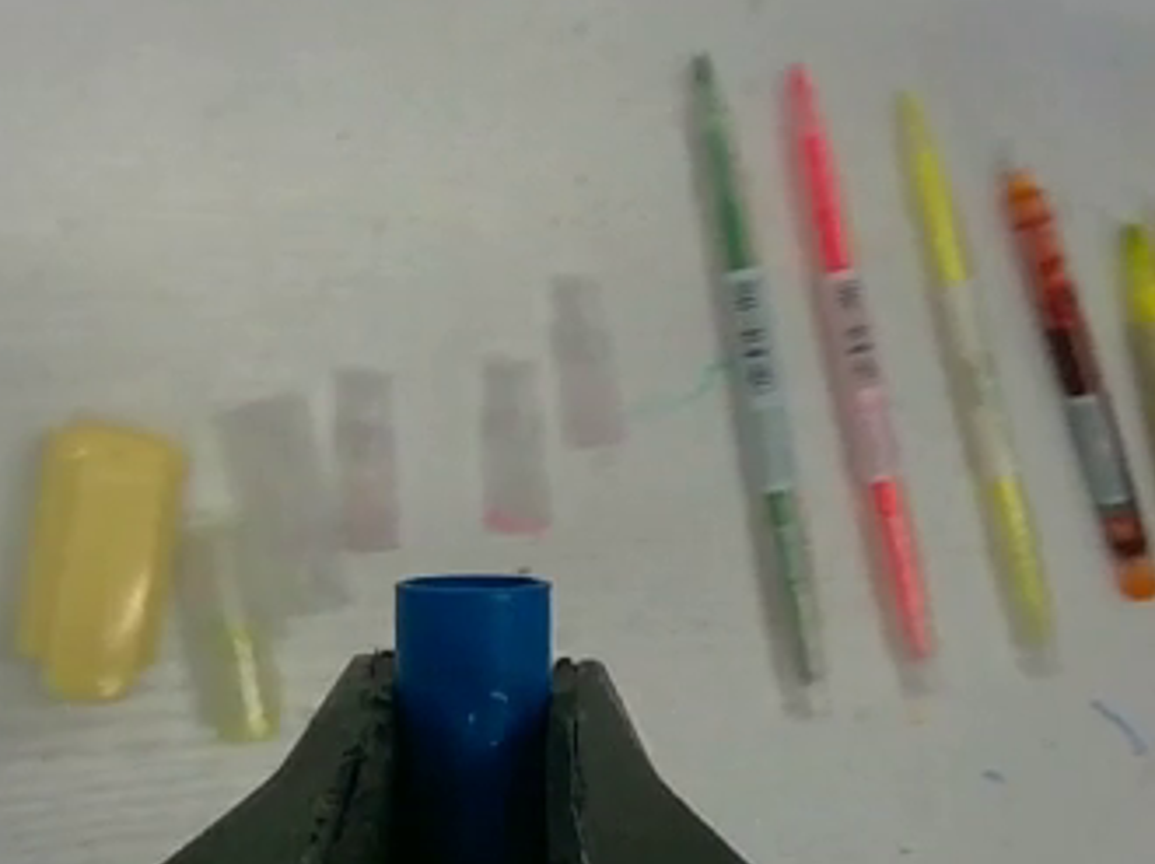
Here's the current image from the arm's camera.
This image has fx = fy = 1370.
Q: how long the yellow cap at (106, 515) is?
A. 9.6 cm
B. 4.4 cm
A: B. 4.4 cm
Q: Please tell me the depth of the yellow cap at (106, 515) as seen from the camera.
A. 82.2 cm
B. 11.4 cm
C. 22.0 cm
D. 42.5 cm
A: C. 22.0 cm
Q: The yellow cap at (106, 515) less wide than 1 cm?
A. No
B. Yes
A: A. No
